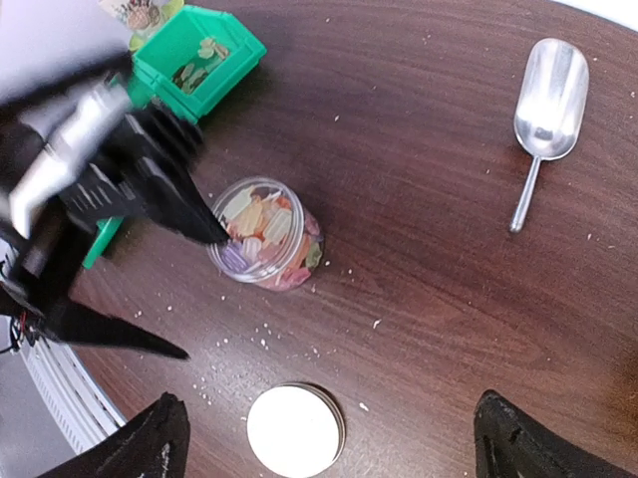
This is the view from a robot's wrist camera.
### For alignment with the metal scoop @ (548,119), how should the TCP move sideways and vertically in the tool frame, in inches?
7.1 in to the right and 3.4 in up

### The metal scoop @ (548,119): still ahead of the fingertips after they advance 4.1 in in the direction they face?
Yep

### Relative to my gripper, is the jar @ (273,251) on the left or the right?
Left

### Compute the distance along the gripper's forward axis from the finger tips to the jar @ (273,251). [inches]
6.5 in

